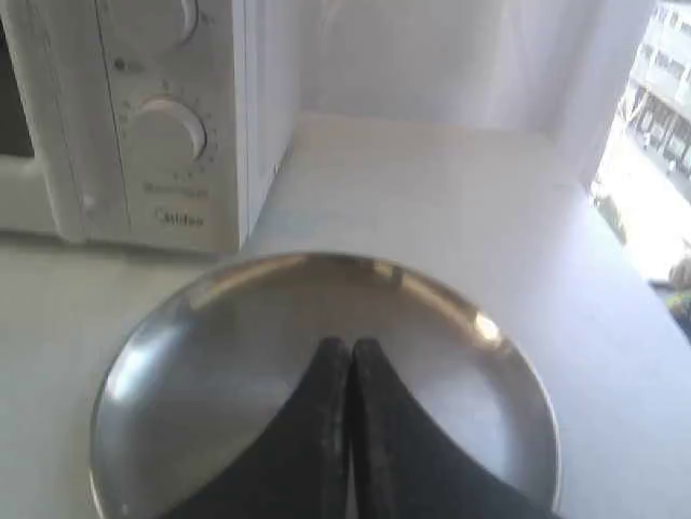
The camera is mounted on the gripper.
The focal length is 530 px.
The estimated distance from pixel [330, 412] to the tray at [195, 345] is twenty-seven centimetres.
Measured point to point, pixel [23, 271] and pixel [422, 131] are fifty-three centimetres apart.
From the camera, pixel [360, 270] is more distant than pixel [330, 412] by thirty-three centimetres.
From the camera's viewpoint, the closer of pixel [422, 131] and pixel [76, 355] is pixel [76, 355].
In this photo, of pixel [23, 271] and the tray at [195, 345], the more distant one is pixel [23, 271].
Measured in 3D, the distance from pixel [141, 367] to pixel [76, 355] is five centimetres.
